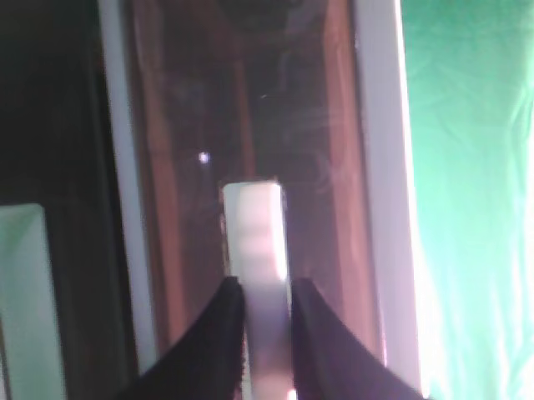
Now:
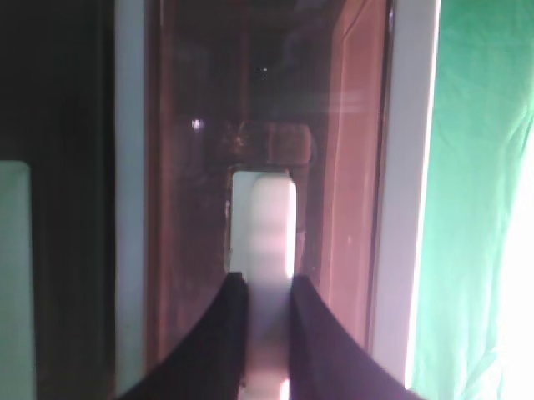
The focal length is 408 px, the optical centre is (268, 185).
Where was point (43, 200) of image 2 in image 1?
[57, 237]
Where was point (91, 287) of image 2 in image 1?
[109, 314]
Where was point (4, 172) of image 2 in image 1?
[18, 214]
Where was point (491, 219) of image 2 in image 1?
[507, 205]
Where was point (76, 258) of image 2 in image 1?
[92, 288]
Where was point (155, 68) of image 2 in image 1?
[144, 101]
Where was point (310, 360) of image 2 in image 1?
on the gripper
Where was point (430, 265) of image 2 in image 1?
[453, 260]
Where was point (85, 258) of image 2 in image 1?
[101, 287]
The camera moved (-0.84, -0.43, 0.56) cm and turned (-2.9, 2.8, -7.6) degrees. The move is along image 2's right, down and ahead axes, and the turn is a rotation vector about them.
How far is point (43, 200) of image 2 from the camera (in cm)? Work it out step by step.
Match in image 1: (57, 237)
Lens distortion: small
Without the rotation = (57, 237) rotated by (2.9, -2.8, 7.6) degrees = (28, 187)
Parallax in x = 28 - 43 = -15 px
Pixels from centre = 28 - 268 = -240 px
Depth = (focal length * move right - pixels from centre * move ahead) / parallax = (408 * (-0.84) - (-240) * 0.56) / (-15) = (-342.72 - (-134.4)) / (-15) = -208.32 / (-15) = 13.9 cm
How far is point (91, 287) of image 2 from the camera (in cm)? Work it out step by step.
Match in image 1: (109, 314)
Lens distortion: small
Without the rotation = (109, 314) rotated by (2.9, -2.8, 7.6) degrees = (73, 271)
Parallax in x = 73 - 91 = -18 px
Pixels from centre = 73 - 268 = -195 px
Depth = (focal length * move right - pixels from centre * move ahead) / parallax = (408 * (-0.84) - (-195) * 0.56) / (-18) = (-342.72 - (-109.2)) / (-18) = -233.52 / (-18) = 13.0 cm
